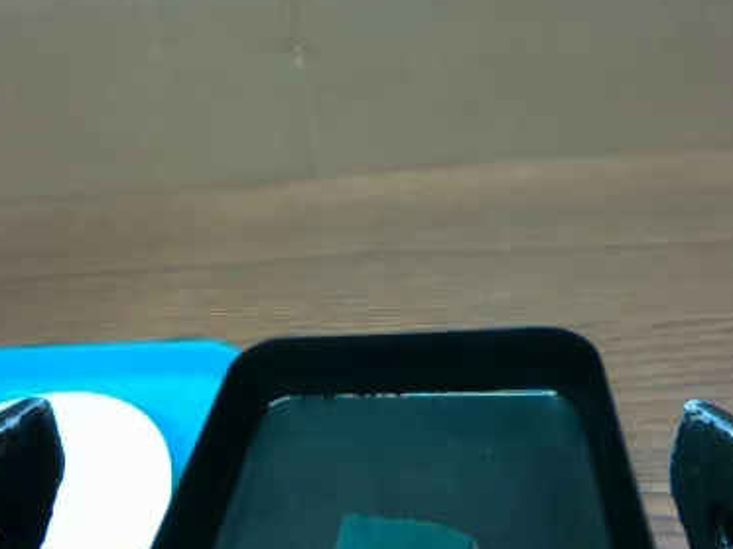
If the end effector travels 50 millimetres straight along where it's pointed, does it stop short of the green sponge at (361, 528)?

Yes.

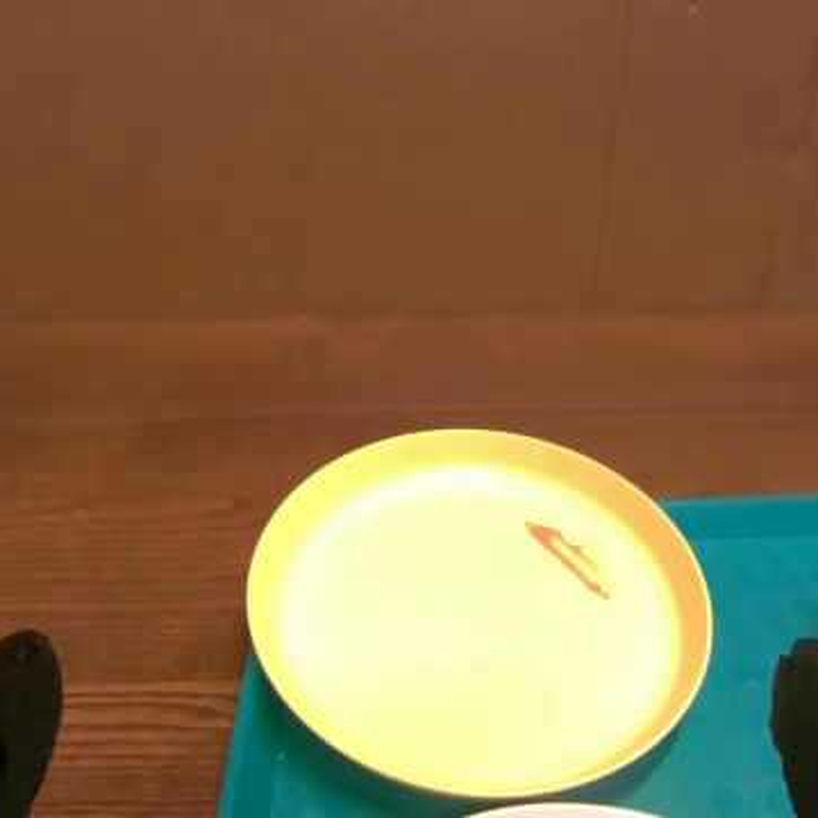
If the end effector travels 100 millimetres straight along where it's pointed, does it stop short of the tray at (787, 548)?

Yes.

